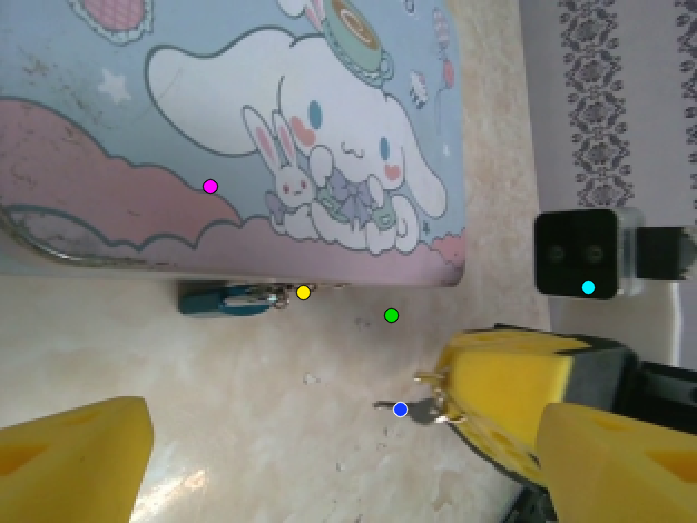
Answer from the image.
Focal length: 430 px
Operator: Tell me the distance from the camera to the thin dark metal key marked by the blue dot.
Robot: 10.6 inches
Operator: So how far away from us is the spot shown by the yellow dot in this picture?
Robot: 8.6 inches
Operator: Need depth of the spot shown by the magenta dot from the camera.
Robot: 3.6 inches
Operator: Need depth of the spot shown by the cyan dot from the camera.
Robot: 7.6 inches
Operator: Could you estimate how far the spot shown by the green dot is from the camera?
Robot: 11.1 inches
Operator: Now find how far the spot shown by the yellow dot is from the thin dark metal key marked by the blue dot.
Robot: 4.2 inches
